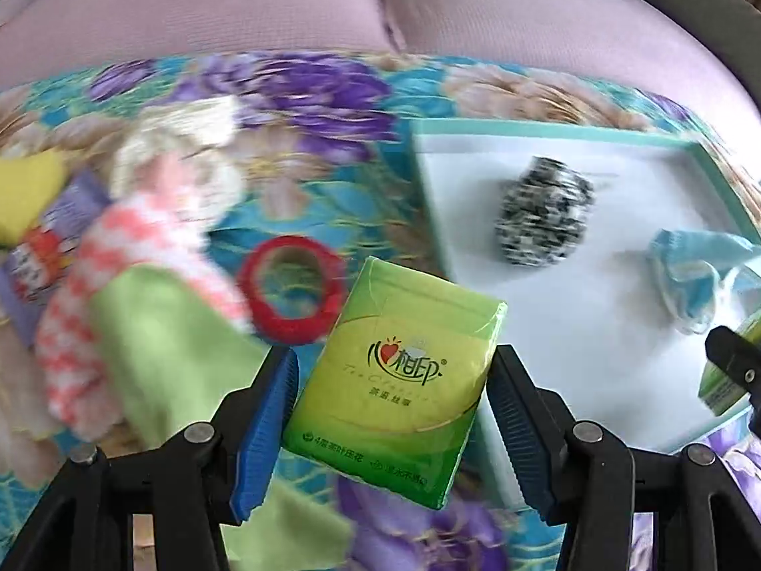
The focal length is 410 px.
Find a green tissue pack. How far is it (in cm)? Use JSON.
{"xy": [388, 403], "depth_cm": 10.0}
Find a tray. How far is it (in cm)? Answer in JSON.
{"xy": [588, 325], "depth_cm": 21.7}
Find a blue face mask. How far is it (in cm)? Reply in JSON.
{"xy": [699, 267], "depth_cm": 21.0}
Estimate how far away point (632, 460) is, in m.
0.063
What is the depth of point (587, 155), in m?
0.296
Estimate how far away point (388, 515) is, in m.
0.157
